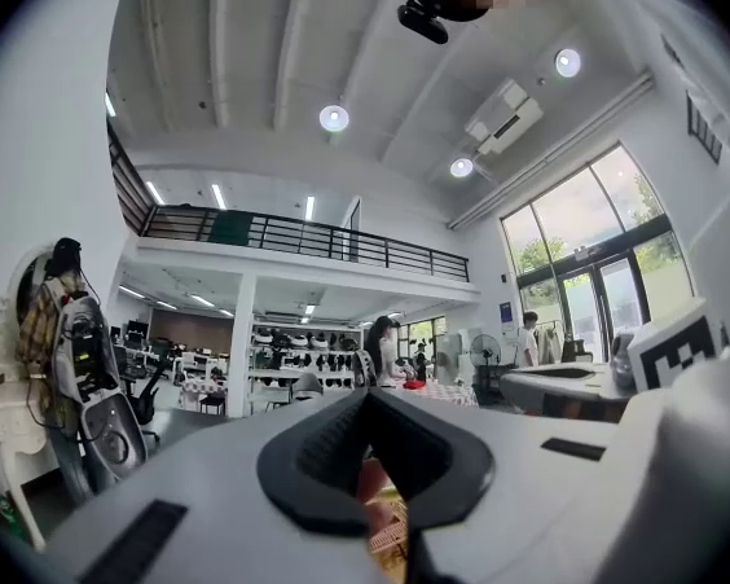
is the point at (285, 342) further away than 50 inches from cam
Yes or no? yes
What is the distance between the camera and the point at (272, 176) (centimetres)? approx. 391.9 centimetres
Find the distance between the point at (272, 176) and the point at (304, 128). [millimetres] approx. 1514 millimetres
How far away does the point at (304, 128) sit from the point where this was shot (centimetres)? approx. 385.9 centimetres
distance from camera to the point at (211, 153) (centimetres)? approx. 331.8 centimetres
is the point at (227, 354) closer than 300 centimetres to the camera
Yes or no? no
